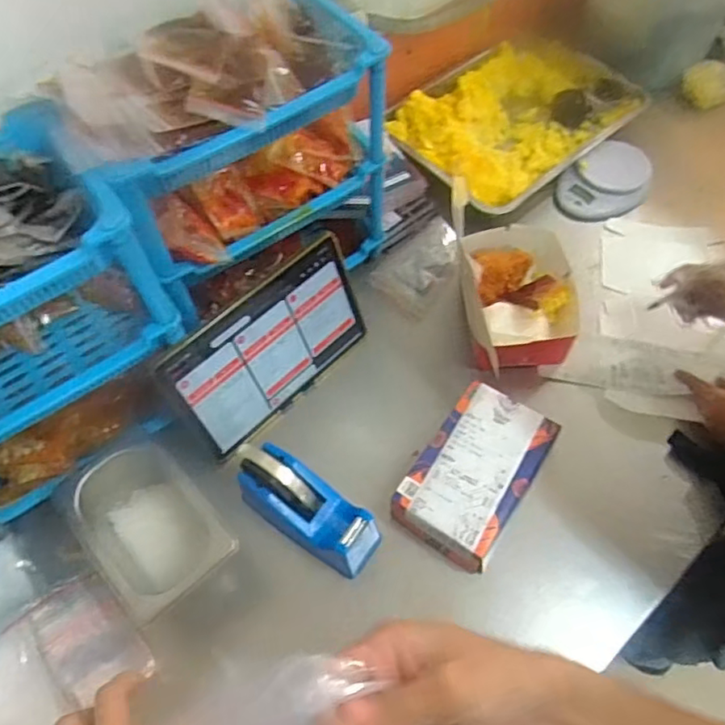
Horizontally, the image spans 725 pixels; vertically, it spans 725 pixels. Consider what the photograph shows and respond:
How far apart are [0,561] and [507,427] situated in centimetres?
56.6

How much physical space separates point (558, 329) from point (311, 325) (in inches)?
12.62

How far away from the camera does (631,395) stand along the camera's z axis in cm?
73.0

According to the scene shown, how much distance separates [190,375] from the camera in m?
0.635

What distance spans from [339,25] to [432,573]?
61.3cm

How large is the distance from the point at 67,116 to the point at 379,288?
0.430 meters

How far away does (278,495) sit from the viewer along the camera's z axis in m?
0.615

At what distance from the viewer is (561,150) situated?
0.940 m

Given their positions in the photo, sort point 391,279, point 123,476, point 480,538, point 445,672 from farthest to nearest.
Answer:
point 391,279 > point 123,476 > point 480,538 > point 445,672

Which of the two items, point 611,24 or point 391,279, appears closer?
point 391,279

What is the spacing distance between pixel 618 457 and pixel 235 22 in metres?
0.630

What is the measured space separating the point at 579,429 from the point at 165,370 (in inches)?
18.73

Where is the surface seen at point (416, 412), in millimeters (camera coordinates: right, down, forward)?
(68, 64, 756)

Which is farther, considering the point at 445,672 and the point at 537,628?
the point at 537,628

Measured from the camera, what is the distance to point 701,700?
50.32 inches

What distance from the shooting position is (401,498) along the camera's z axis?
0.626 meters

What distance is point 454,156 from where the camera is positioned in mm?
897

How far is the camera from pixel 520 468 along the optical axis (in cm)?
63.6

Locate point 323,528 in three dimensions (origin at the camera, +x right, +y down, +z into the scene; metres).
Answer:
(-0.040, 0.168, 0.603)

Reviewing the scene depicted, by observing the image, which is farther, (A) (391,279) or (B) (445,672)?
(A) (391,279)

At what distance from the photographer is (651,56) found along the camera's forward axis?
1018 mm

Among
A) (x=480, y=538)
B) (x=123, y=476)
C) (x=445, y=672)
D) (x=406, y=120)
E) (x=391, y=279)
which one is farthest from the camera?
(x=406, y=120)

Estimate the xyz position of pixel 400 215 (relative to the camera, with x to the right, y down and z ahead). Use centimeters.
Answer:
(5.5, -21.2, 85.9)
